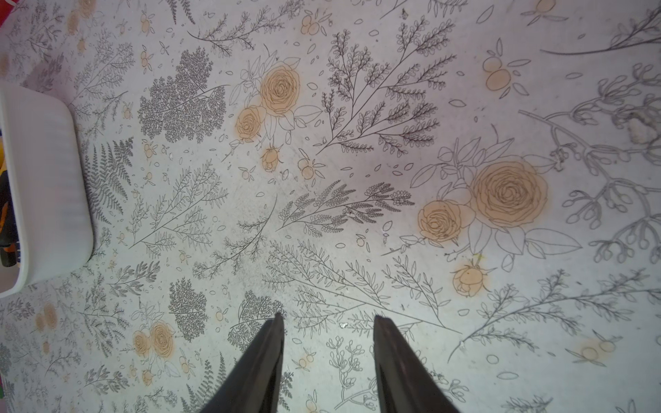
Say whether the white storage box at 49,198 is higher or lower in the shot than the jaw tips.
Higher.
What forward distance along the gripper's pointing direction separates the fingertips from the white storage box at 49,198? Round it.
7in.
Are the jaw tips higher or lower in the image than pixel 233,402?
Higher.
